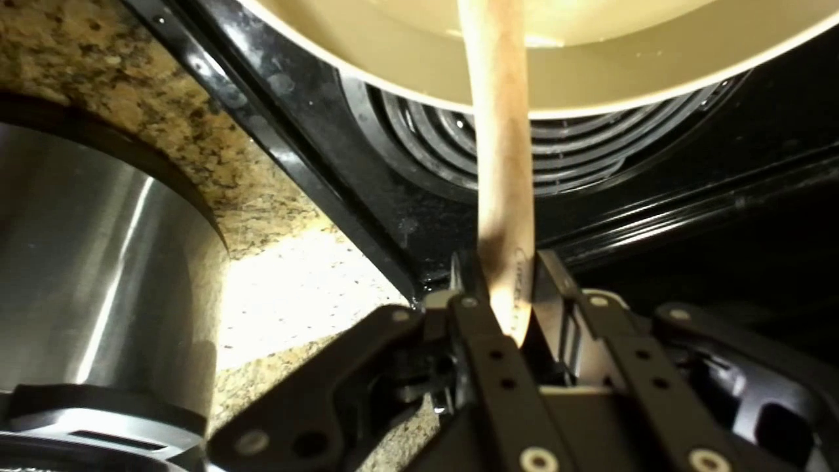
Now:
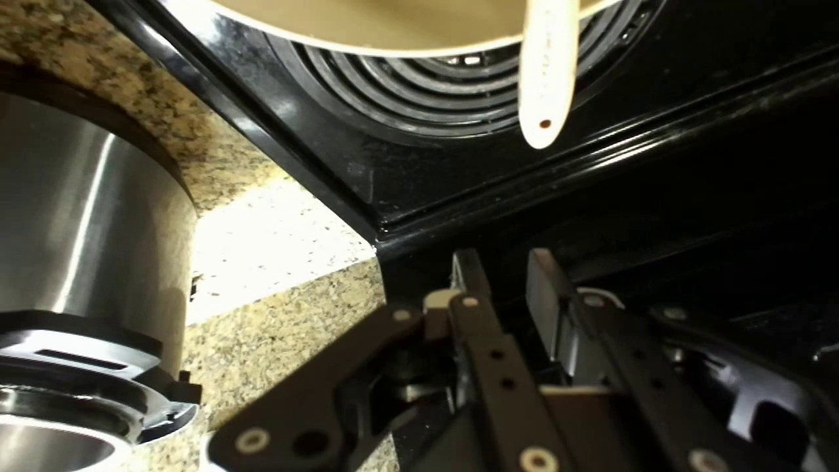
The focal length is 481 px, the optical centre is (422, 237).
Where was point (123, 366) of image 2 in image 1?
[161, 446]
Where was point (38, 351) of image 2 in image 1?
[72, 432]
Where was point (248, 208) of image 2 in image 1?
[278, 259]
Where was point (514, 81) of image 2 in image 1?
[590, 143]
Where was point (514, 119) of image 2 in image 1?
[584, 181]
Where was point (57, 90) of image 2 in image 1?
[103, 133]
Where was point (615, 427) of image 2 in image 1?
on the gripper
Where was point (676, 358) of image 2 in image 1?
on the gripper
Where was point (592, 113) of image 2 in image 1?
[655, 177]
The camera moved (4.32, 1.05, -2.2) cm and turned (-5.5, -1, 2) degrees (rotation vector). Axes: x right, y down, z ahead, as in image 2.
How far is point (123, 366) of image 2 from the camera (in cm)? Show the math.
Match in image 1: (161, 446)
Lens distortion: small
Corrected for the turn = (161, 446) rotated by (5.5, 1, -2) degrees = (187, 400)
Disparity in x = 187 − 123 = 64 px
Pixels from centre = 187 − 422 = -235 px
Depth = (focal length × move right − pixels from centre × move ahead) / disparity = (481 × 4.32 − (-235) × (-2.2)) / 64 = (2077.92 − 517) / 64 = 1560.92 / 64 = 24.4 cm
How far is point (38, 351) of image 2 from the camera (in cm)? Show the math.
Match in image 1: (72, 432)
Lens distortion: small
Corrected for the turn = (72, 432) rotated by (5.5, 1, -2) degrees = (102, 389)
Disparity in x = 102 − 38 = 64 px
Pixels from centre = 102 − 422 = -320 px
Depth = (focal length × move right − pixels from centre × move ahead) / disparity = (481 × 4.32 − (-320) × (-2.2)) / 64 = (2077.92 − 704) / 64 = 1373.92 / 64 = 21.5 cm
